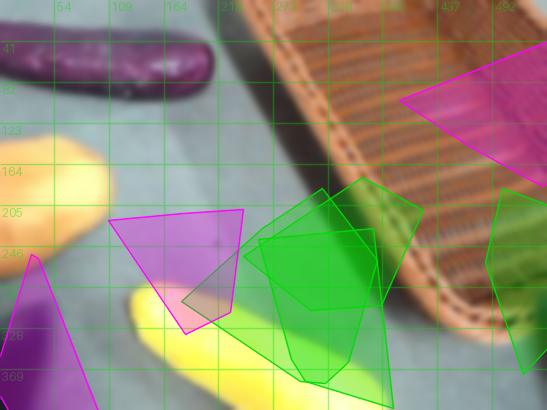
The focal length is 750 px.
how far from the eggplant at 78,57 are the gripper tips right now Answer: 13.6 inches
